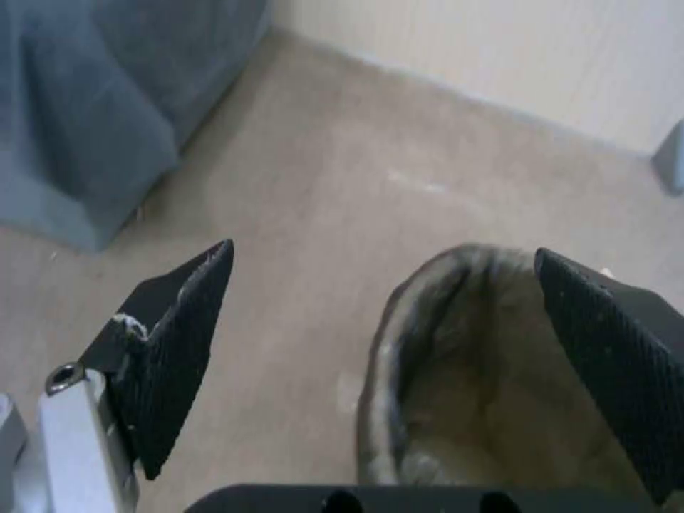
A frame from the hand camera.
- Depth to the spot at <25, 357>, please.
- About 41.9 centimeters.
- I'm trying to figure out how much farther back the spot at <627, 142> is than the spot at <249, 435>. Any idea?
- It's 61.6 centimeters farther away.
- Estimate the distance between the camera and the spot at <55, 314>.
- It's roughly 45.4 centimeters from the lens.
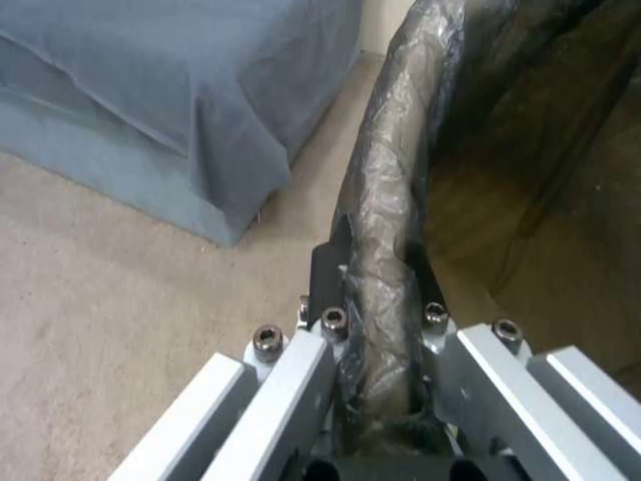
- Depth to the spot at <238, 259>, please.
- About 63.0 centimeters.
- I'm trying to figure out how much farther back the spot at <292, 168> is than the spot at <33, 326>. Any idea?
- It's 22.3 centimeters farther away.
- Estimate the distance between the camera and the spot at <76, 161>.
- It's roughly 70.9 centimeters from the lens.
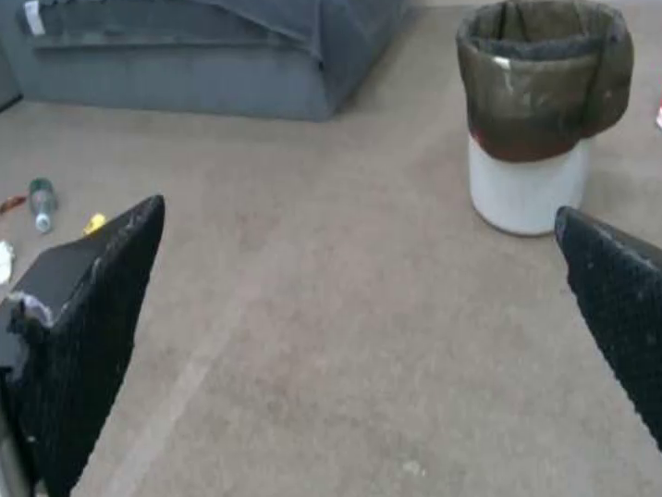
- Depth to the spot at <635, 138>, please.
- About 97.7 centimeters.
- I'm trying to figure out how much farther back the spot at <9, 121> is than the spot at <246, 72>. Any idea?
- It's 37.8 centimeters farther away.
- Estimate the distance between the camera and the spot at <613, 404>.
- It's roughly 59.7 centimeters from the lens.
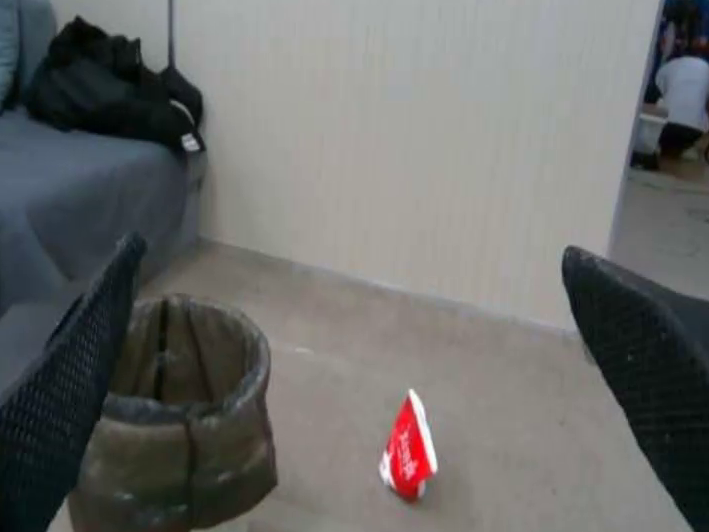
- Depth to the spot at <29, 12>, please.
- About 143.0 centimeters.
- Estimate the distance between the camera and the spot at <638, 46>.
- It's roughly 124.2 centimeters from the lens.
